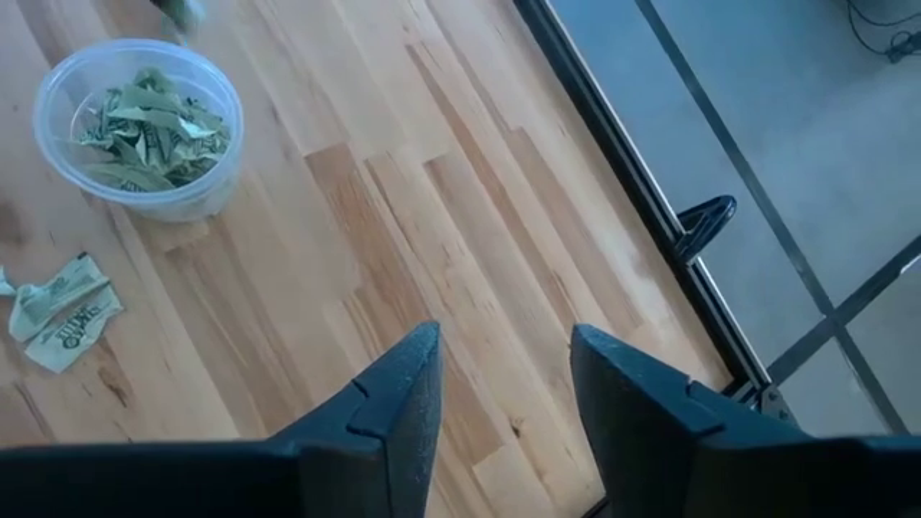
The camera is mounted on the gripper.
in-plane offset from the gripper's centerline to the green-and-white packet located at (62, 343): Left: 27.9 cm, then down: 10.2 cm
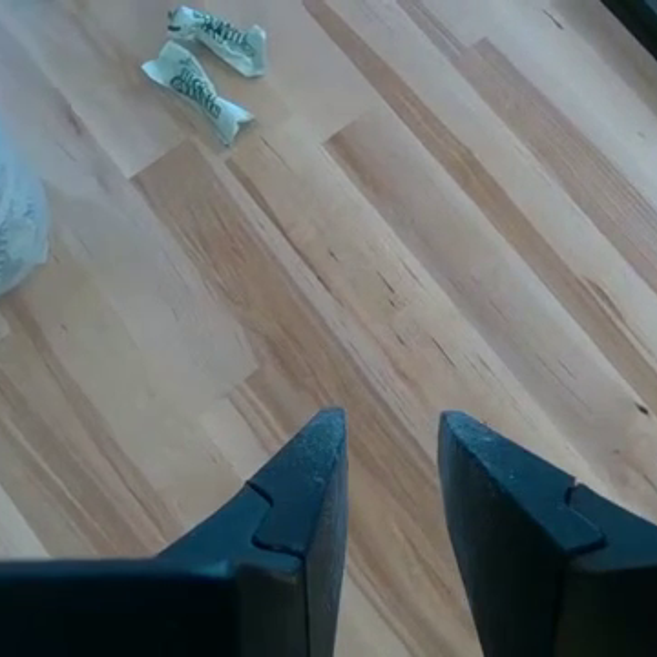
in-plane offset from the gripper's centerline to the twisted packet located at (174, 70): Left: 10.1 cm, then up: 7.5 cm
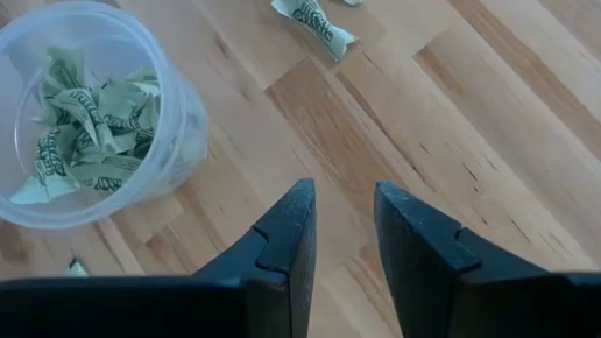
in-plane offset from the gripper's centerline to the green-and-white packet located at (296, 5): Left: 2.3 cm, then up: 4.5 cm
